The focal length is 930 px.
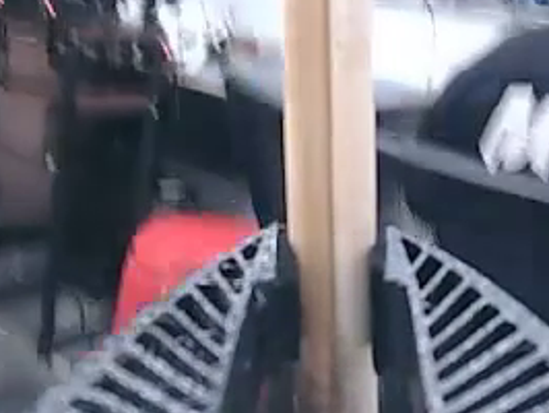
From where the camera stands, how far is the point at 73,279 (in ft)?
7.830

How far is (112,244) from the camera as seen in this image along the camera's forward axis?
2390 millimetres

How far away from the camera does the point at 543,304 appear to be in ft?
2.341

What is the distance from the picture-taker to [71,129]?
2261 millimetres

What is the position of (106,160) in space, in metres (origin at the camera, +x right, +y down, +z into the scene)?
(-0.404, -0.116, 2.339)

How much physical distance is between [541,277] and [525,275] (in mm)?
14

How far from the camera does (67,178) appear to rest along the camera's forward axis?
2.283 meters

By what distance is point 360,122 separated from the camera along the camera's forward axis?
13.4 cm

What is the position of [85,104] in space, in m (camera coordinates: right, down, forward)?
(-0.439, -0.241, 2.248)

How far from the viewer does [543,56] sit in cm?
73.7

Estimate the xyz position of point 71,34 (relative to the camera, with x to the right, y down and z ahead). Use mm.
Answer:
(-471, -403, 2223)

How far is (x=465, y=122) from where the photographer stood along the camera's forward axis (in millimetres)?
769

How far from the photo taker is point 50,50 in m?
2.230
